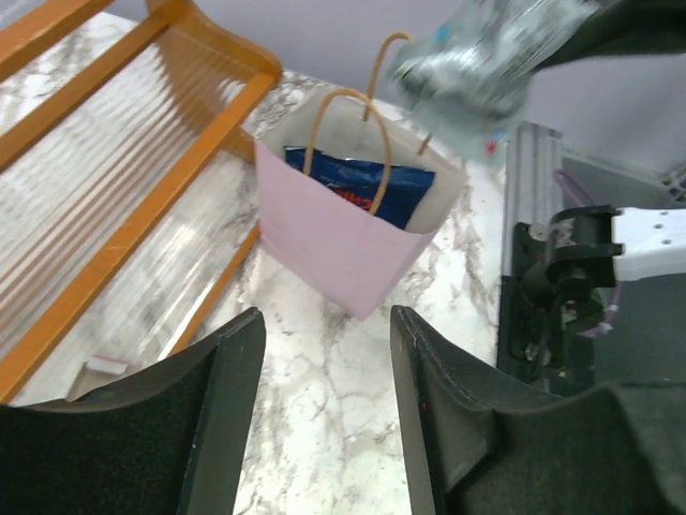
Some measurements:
Q1. Please determine how far apart pixel (288,359) and pixel (130,432) are.
1) 212 mm
2) 406 mm
A1. 2

Q2. How much farther into the scene does pixel (369,490) lie than pixel (130,432)?
1) 357 mm
2) 1442 mm
3) 718 mm
4) 178 mm
A2. 1

Q3. Is pixel (449,406) further away from the camera than pixel (360,233)?
1) No
2) Yes
A3. 1

Q4. what is distance of pixel (453,454) to the camera
1) 73 mm
2) 140 mm
A4. 1

Q5. Tell me the distance between the camera and pixel (288,359).
1) 229 mm
2) 456 mm
A5. 2

